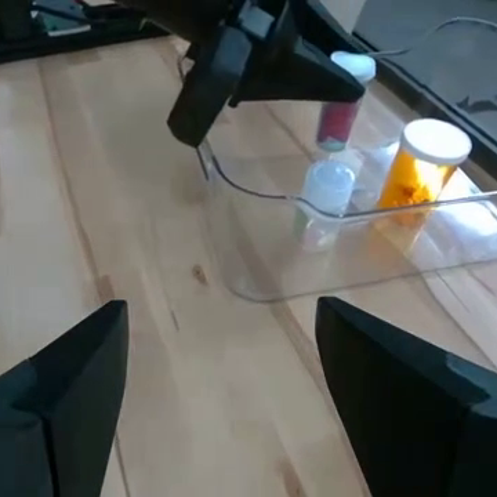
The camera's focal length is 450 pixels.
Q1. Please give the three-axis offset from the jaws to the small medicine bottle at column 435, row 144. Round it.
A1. 16 cm to the right / 1 cm up / 21 cm forward

